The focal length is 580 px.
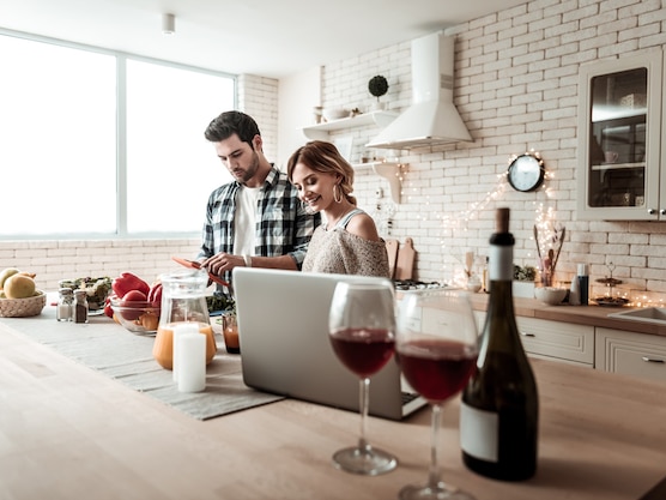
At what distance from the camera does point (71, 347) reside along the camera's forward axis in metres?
1.51

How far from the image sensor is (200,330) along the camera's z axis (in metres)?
1.24

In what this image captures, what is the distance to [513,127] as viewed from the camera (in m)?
4.01

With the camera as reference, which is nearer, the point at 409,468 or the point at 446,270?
the point at 409,468

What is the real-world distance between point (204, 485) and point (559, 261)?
3453mm

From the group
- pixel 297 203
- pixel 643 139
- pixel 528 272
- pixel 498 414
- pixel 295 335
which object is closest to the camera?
pixel 498 414

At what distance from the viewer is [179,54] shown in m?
5.22

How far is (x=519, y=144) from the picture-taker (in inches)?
157

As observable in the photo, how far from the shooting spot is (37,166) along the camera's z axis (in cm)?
471

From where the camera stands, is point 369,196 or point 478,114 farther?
point 369,196

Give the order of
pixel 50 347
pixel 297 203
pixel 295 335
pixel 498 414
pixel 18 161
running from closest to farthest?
pixel 498 414 < pixel 295 335 < pixel 50 347 < pixel 297 203 < pixel 18 161

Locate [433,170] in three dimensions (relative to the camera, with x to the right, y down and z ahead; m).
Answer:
(0.78, -0.61, 4.53)

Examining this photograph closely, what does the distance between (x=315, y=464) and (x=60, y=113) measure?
4.85m

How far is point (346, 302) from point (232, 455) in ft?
0.94

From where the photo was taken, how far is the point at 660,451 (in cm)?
85

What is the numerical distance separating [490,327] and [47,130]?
16.0ft

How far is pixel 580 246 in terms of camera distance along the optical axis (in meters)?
3.68

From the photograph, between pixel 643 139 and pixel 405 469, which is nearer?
pixel 405 469

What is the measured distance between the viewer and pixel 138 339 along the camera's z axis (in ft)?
5.24

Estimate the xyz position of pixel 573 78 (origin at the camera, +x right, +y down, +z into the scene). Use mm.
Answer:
(1505, -1074, 3682)

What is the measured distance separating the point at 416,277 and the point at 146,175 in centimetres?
267

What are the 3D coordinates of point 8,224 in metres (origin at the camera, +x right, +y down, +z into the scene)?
(-2.60, -0.20, 4.58)

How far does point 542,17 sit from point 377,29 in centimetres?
120
